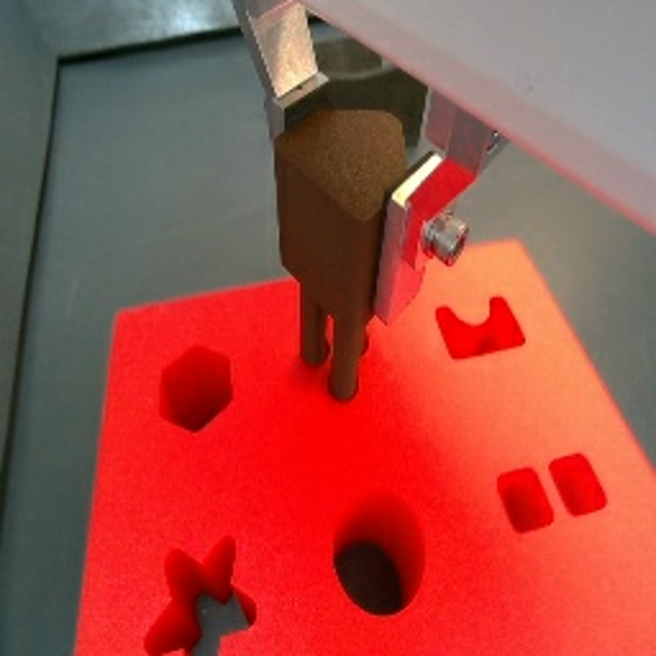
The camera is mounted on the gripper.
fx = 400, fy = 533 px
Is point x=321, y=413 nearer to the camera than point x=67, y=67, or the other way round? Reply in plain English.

Looks like point x=321, y=413.

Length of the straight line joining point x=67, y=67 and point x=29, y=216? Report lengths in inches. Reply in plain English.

I'd say 8.5 in.

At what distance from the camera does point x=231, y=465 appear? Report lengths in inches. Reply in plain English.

About 6.6 in from the camera.

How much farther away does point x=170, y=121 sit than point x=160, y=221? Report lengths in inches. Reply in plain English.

It's 2.8 in deeper.

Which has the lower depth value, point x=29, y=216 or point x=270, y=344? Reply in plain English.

Point x=270, y=344, by the look of it.

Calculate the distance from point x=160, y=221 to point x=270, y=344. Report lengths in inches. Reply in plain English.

Around 6.8 in.

